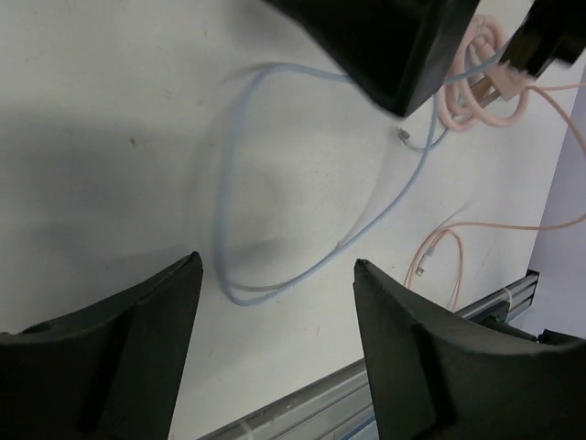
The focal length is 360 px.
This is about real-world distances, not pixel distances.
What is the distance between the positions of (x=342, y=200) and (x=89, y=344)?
192mm

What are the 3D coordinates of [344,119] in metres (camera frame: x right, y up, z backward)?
(0.033, 0.064, -0.223)

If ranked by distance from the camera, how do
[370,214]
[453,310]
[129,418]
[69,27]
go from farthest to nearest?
[453,310]
[370,214]
[69,27]
[129,418]

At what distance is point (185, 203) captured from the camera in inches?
6.50

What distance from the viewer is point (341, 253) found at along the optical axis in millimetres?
255

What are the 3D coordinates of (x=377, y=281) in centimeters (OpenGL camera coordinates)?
(2.7, -1.9, -11.3)

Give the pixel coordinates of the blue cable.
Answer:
(224, 192)

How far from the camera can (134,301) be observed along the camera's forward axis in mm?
95

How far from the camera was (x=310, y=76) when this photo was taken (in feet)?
0.645

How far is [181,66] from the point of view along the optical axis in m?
0.149

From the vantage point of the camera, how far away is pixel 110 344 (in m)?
0.076

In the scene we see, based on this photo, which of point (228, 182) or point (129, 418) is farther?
point (228, 182)

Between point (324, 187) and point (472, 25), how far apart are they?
0.181 m

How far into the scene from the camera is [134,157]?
0.145 m

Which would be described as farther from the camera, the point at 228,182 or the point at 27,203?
the point at 228,182

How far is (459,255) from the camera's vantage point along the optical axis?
404 millimetres

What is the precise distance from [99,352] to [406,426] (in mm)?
70

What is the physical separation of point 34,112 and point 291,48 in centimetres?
12.0
